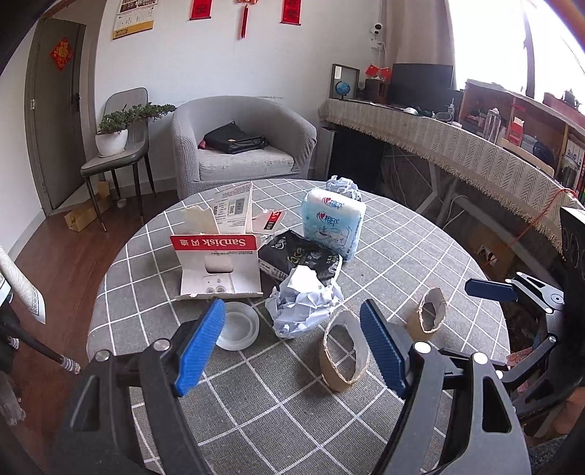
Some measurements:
3D dist point (169,137) to point (217,117) (inches) = 14.8
estimated 3D distance, point (214,308) to point (435,201) (inches) = 51.4
viewer distance to point (435,201) (inches) = 41.6
point (109,298) depth from viewpoint (inches) = 6.3
